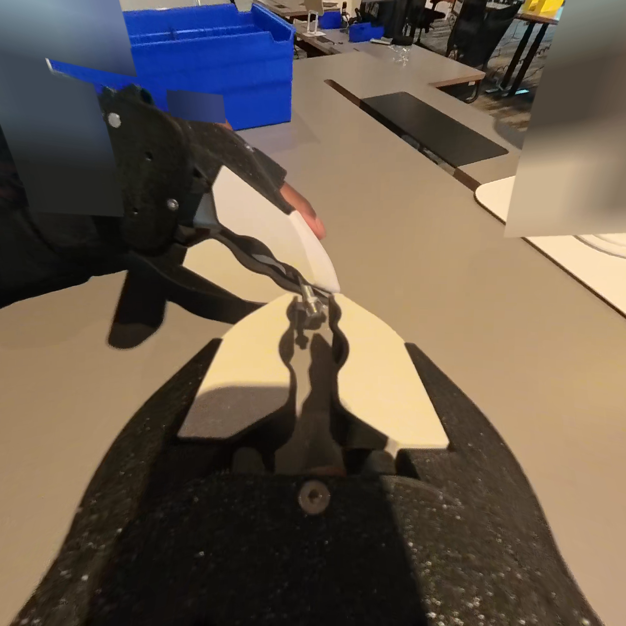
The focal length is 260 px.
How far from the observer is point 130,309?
21.9cm

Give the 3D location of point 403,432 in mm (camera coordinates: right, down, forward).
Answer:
(22, 29, 64)

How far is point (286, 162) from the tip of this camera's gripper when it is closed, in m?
0.283

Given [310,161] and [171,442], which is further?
[310,161]

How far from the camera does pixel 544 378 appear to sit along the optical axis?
18.3 centimetres

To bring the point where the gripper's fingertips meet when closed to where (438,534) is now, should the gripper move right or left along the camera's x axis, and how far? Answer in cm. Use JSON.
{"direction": "right", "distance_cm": 2.2}

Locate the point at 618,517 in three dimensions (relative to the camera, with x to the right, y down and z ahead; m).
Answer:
(0.163, 0.109, 0.140)

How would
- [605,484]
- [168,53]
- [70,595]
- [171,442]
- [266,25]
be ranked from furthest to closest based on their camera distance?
[266,25], [168,53], [605,484], [171,442], [70,595]

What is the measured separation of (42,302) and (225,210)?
8.08 inches

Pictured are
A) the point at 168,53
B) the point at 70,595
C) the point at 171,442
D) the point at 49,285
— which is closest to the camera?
the point at 70,595

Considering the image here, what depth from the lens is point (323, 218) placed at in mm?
284

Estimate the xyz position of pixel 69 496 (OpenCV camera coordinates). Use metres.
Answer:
(-0.136, 0.102, 0.147)

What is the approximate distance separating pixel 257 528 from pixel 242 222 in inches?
5.29

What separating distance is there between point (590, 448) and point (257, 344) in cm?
21.1

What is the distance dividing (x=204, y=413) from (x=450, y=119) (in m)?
0.547

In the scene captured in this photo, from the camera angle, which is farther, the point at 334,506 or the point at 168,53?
the point at 168,53

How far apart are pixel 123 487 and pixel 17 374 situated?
219 millimetres

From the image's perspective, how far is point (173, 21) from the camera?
1.398 feet

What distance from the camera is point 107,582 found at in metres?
0.039

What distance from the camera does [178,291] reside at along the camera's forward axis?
230 mm

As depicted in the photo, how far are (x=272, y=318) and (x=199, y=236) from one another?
3.67 inches

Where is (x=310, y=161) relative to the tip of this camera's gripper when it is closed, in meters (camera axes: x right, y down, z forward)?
(-0.002, -0.191, 0.208)

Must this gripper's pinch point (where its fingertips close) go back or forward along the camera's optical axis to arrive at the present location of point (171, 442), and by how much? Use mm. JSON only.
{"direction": "back", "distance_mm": 82}

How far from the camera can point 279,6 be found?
333.3 centimetres

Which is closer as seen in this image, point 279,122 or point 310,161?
point 310,161

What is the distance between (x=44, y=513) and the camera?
0.142 m

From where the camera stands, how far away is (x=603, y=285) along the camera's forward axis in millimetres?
225
